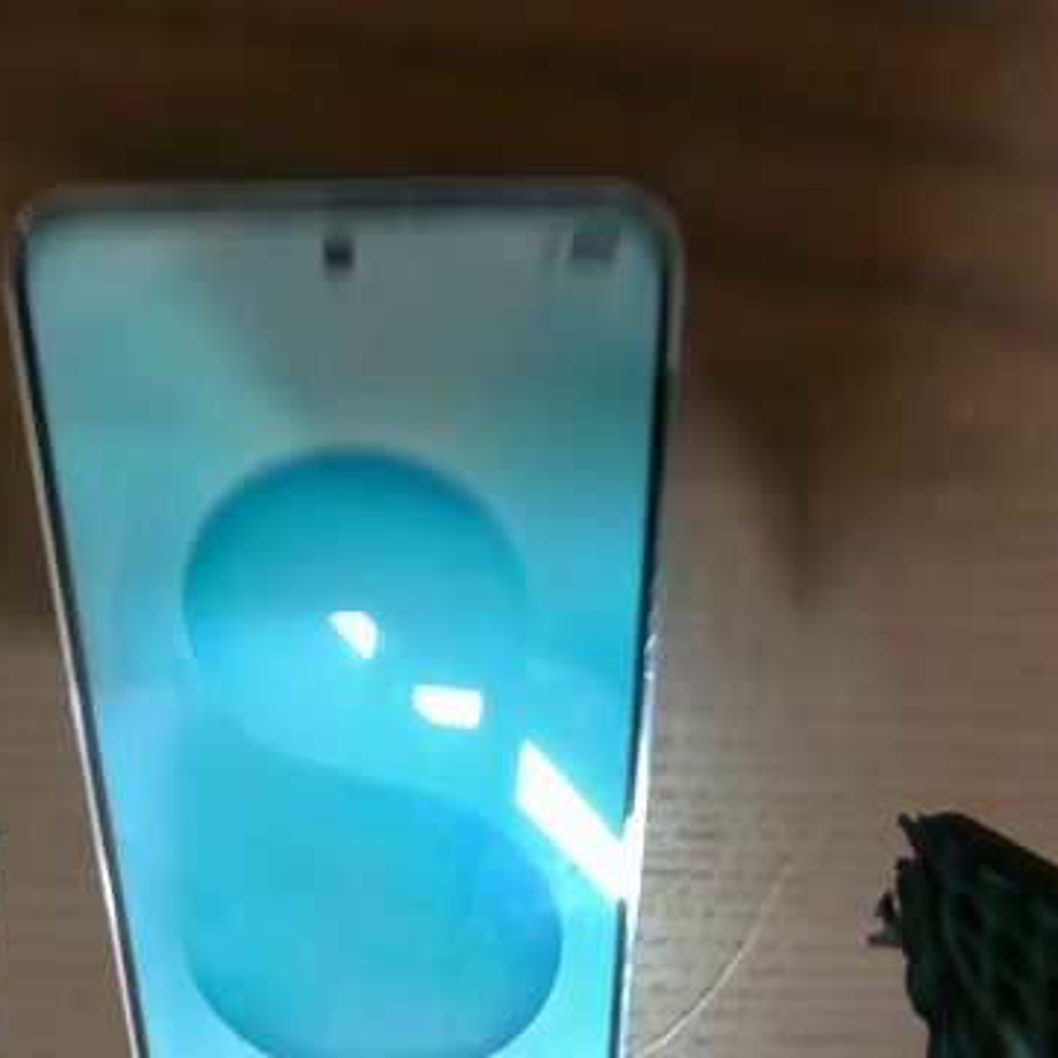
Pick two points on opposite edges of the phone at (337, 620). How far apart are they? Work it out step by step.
Actual size ~ 6.9 cm
Edge pixels: (60, 620), (650, 620)
Size in pixels = 650 - 60 = 590 px
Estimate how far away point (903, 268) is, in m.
0.11
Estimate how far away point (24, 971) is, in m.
0.14
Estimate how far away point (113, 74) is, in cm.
9.8
